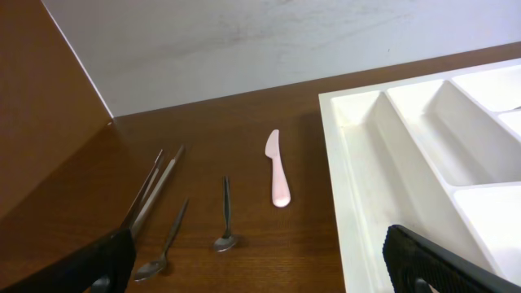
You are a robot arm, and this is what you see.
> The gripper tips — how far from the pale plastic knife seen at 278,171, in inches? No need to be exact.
10
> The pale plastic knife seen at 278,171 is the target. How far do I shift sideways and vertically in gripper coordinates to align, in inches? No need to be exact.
right 1 and down 4
